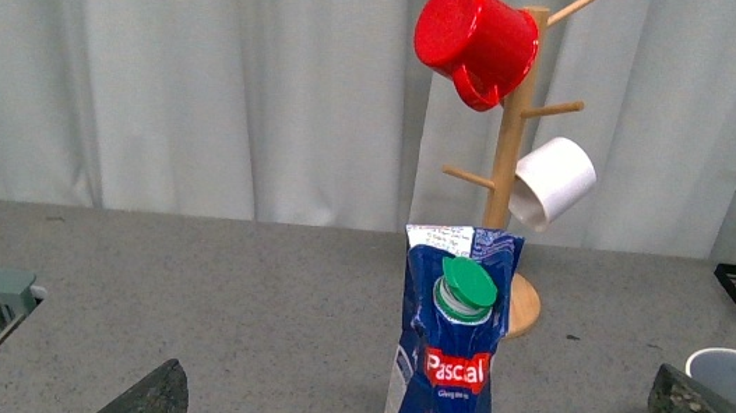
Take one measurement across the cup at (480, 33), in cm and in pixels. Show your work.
Physical span ~ 6.7 cm
Edge pixels: (443, 73), (508, 5)
Apparent span = sqrt((508 - 443)**2 + (73 - 5)**2) = 94 px
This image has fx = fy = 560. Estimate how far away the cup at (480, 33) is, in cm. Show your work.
Depth = focal length * physical span / apparent span = 560 * 6.7 / 94 = 39.9 cm
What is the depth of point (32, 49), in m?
0.632
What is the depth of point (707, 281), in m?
0.673
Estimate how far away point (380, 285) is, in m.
0.619
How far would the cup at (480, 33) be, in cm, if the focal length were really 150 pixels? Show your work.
Depth = focal length * physical span / apparent span = 150 * 6.7 / 94 = 10.7 cm
